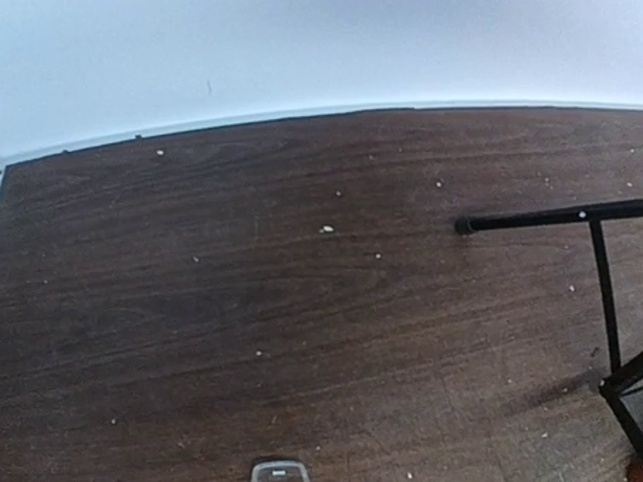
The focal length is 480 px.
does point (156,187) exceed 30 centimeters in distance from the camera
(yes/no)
Yes

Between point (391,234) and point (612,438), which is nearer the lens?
point (612,438)

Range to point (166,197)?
Roughly 47.3 centimeters from the viewpoint.

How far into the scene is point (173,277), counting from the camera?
Estimated at 41.6 centimeters.

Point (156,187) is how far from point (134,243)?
Just about 7.4 centimeters.

